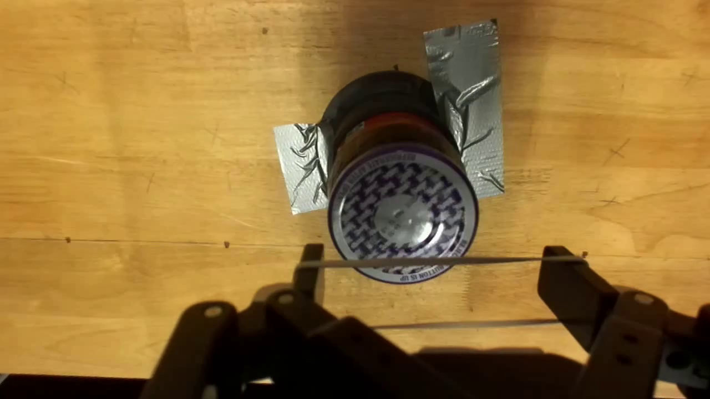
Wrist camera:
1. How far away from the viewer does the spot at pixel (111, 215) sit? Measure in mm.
332 mm
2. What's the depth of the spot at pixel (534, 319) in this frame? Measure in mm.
357 mm
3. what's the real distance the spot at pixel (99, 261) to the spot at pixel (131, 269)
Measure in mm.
28 mm
